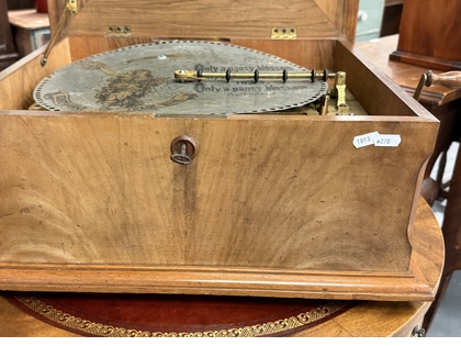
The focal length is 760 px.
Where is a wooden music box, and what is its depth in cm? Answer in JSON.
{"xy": [195, 162], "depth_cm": 79.1}
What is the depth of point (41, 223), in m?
0.826
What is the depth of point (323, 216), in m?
0.803
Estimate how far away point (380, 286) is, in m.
0.812
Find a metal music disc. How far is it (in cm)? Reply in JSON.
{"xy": [166, 93], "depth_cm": 94.4}
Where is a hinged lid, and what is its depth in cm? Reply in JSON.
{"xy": [206, 3], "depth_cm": 117.4}
